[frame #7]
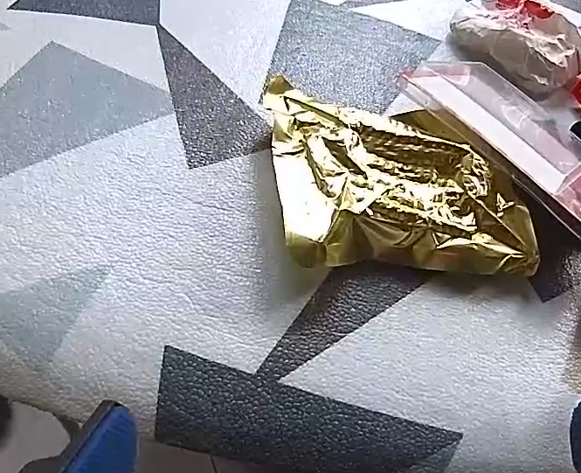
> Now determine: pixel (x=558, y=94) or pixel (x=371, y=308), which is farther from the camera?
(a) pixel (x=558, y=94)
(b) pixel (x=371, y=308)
(a)
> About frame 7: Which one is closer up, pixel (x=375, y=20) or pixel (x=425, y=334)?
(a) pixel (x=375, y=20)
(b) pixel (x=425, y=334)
(b)
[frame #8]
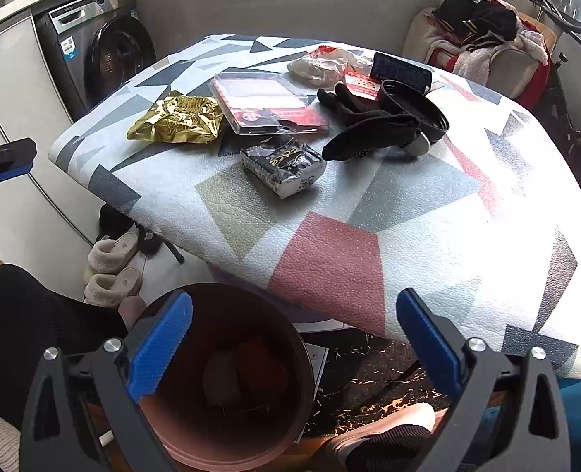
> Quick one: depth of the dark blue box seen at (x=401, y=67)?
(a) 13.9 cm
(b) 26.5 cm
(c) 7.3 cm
(b)
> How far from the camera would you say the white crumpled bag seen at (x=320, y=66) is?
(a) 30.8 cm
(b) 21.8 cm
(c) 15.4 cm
(a)
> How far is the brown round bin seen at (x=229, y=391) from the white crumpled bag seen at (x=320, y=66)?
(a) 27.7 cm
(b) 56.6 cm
(b)
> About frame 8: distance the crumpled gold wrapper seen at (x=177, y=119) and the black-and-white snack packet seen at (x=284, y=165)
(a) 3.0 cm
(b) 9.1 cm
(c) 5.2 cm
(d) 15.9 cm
(d)
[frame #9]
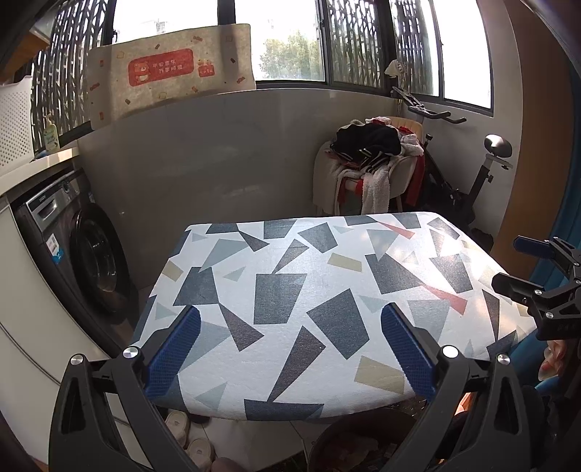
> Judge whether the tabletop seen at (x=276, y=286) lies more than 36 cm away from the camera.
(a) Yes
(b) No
(a)
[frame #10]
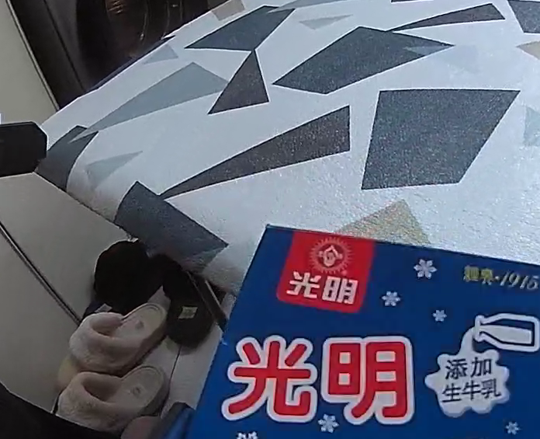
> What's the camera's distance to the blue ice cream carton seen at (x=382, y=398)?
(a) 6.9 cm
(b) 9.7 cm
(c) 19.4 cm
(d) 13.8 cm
(b)
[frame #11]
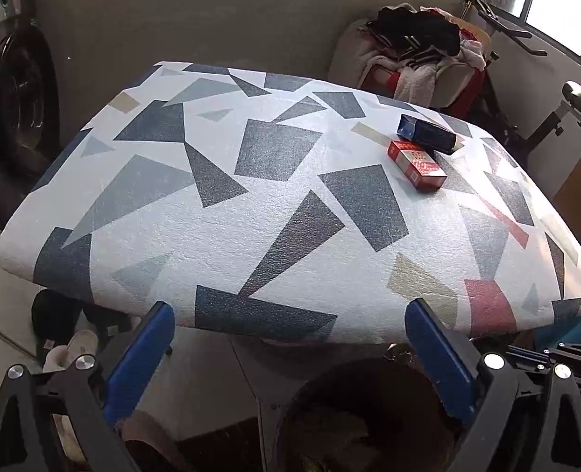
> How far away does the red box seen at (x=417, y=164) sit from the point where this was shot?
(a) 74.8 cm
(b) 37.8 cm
(b)
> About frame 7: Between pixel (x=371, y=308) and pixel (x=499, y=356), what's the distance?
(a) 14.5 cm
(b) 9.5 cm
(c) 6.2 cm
(c)
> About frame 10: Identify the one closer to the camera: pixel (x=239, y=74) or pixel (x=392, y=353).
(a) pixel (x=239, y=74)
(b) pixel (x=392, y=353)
(b)
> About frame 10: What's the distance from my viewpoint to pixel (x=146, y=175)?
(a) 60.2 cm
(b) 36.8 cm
(b)
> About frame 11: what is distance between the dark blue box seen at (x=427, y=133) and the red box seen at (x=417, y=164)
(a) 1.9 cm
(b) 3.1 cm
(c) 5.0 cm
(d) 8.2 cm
(d)
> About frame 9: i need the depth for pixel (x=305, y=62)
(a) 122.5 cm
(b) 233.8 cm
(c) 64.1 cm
(a)
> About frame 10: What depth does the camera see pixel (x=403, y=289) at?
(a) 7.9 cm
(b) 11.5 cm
(b)
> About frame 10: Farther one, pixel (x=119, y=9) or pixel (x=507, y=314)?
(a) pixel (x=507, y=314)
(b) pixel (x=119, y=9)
(b)
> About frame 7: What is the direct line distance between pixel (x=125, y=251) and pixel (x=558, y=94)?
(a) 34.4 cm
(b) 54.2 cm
(a)
